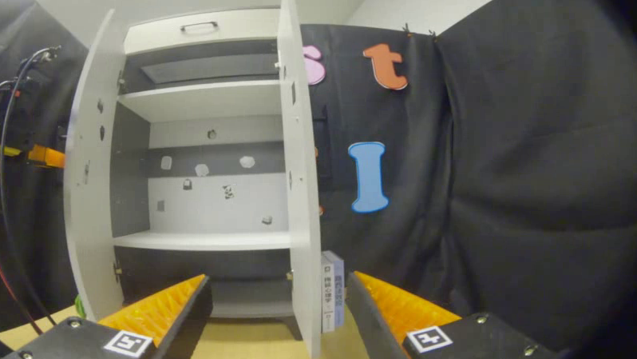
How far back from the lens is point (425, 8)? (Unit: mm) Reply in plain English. The depth of point (425, 8) is 1162 millimetres.
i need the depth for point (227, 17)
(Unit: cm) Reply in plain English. Point (227, 17) has a depth from the camera of 60.3 centimetres.
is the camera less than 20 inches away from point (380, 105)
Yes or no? no
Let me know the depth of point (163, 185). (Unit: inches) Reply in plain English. From the viewpoint of this photo, point (163, 185) is 31.6 inches away.
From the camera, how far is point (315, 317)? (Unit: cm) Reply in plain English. Point (315, 317) has a depth from the camera of 35.0 centimetres.
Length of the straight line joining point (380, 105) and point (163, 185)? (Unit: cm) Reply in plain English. Point (163, 185) lies at a distance from point (380, 105) of about 95.4 centimetres.
